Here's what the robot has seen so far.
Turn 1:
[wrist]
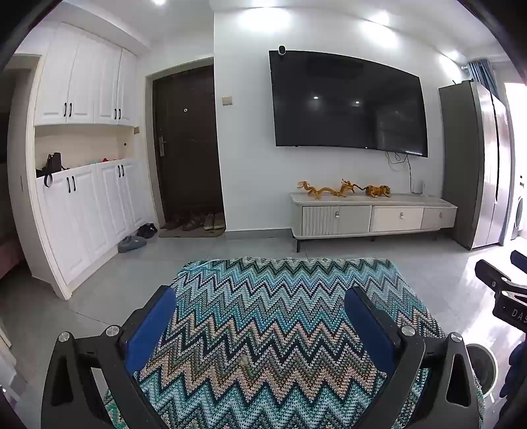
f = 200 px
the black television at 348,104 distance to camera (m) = 1.34
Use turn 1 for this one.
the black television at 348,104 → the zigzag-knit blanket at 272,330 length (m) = 1.73
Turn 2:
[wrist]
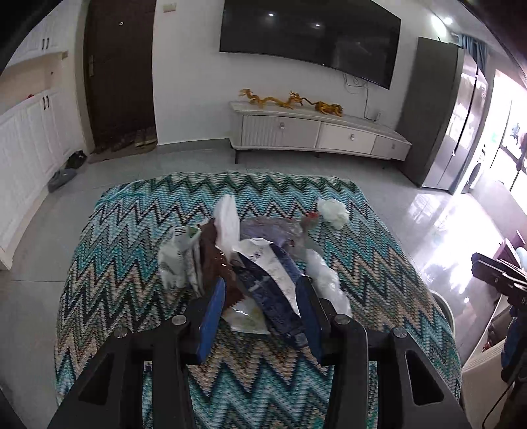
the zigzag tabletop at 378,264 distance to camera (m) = 0.30
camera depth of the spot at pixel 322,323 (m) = 0.08
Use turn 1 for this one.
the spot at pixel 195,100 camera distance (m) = 1.96
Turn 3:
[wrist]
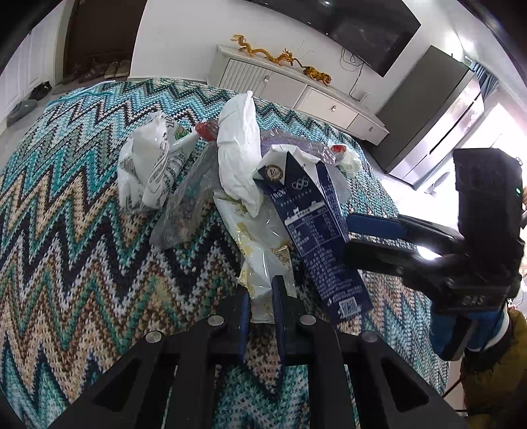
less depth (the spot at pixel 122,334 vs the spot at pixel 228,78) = spot at pixel 122,334
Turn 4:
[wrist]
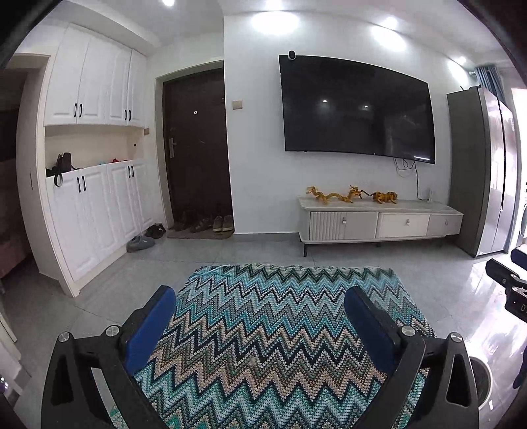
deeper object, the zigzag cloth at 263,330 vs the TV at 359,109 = TV
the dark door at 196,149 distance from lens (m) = 2.23
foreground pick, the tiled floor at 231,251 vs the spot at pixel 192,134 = tiled floor at 231,251
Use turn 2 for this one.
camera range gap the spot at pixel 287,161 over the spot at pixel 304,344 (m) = 1.30
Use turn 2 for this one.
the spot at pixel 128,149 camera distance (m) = 1.50
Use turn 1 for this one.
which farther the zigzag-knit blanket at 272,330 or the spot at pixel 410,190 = spot at pixel 410,190
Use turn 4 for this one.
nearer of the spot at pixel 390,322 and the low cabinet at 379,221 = spot at pixel 390,322
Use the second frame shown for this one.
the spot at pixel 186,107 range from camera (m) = 1.24
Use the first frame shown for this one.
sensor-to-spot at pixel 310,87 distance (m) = 1.30
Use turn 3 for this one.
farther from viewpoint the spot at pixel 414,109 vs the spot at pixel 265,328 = spot at pixel 414,109
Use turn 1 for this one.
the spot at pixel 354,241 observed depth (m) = 1.64
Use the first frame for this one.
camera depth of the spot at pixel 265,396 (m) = 0.21
